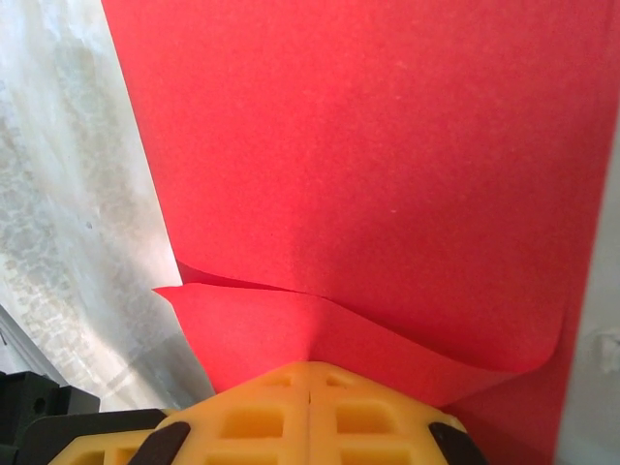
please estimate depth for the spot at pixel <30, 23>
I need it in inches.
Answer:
Around 5.3 in.
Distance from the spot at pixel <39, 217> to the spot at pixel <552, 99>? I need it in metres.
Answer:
Around 0.244 m.
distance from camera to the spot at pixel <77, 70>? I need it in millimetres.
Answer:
Around 123 mm.
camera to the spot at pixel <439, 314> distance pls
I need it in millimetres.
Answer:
Around 64 mm.
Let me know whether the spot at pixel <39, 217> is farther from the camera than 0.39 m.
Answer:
No.
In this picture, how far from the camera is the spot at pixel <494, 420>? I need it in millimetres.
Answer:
Around 64 mm.
